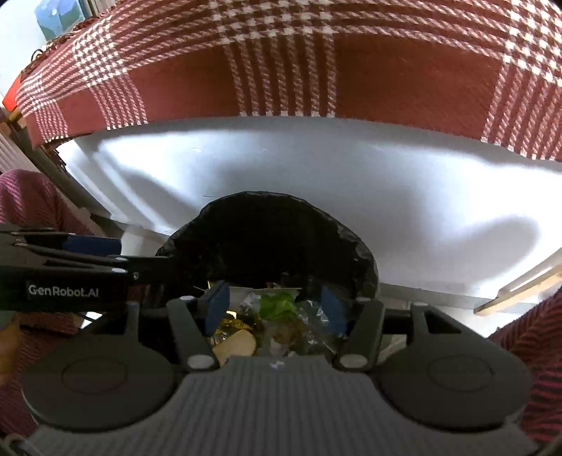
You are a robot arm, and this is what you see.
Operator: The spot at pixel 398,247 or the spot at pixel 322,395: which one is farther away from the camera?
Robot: spot at pixel 398,247
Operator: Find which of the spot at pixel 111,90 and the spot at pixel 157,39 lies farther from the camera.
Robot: spot at pixel 111,90
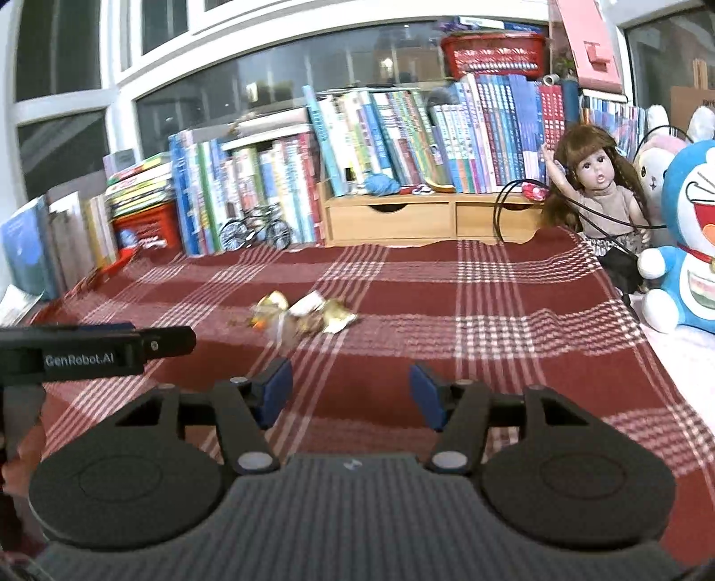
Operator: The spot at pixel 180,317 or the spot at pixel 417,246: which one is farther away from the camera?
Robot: spot at pixel 417,246
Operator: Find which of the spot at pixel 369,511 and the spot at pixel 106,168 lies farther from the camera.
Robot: spot at pixel 106,168
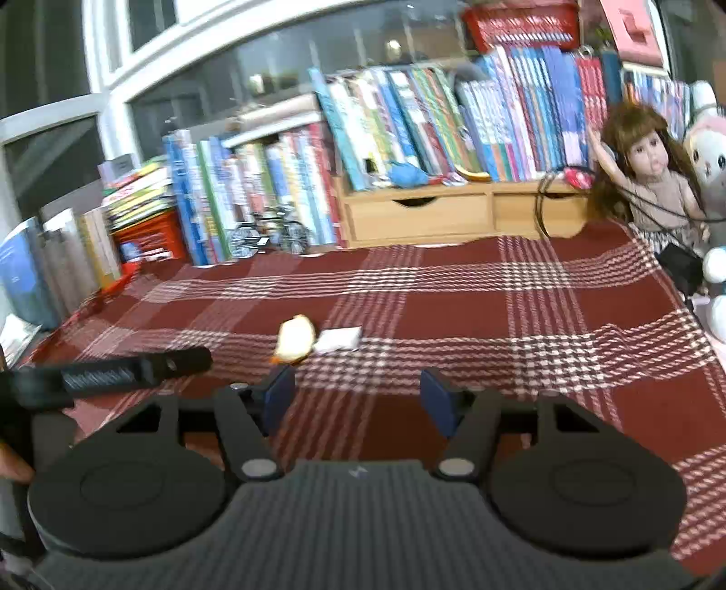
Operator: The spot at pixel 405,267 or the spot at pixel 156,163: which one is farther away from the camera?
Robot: spot at pixel 156,163
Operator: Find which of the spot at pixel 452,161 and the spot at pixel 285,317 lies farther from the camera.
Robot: spot at pixel 452,161
